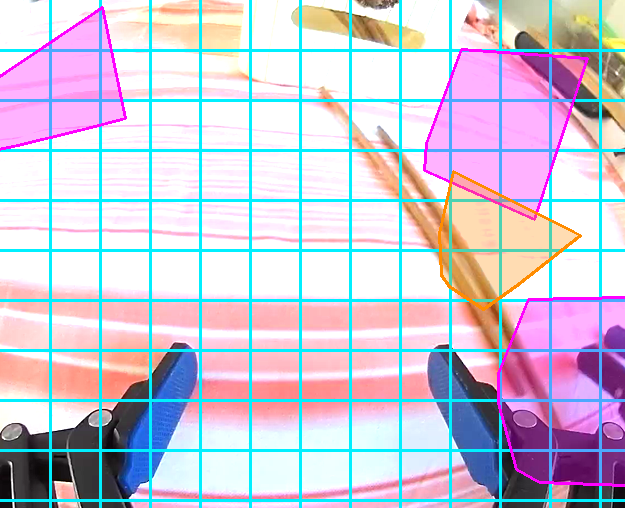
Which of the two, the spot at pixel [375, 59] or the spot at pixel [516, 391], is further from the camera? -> the spot at pixel [375, 59]
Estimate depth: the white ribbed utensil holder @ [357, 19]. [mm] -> 191mm
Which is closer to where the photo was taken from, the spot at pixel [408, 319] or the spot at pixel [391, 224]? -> the spot at pixel [408, 319]
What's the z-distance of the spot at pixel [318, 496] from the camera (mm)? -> 99mm
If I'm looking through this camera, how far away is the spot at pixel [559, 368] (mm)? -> 149mm
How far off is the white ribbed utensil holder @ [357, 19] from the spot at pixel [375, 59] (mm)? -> 35mm
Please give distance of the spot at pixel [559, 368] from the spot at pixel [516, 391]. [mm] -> 43mm
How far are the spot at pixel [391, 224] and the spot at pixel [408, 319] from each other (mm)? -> 52mm
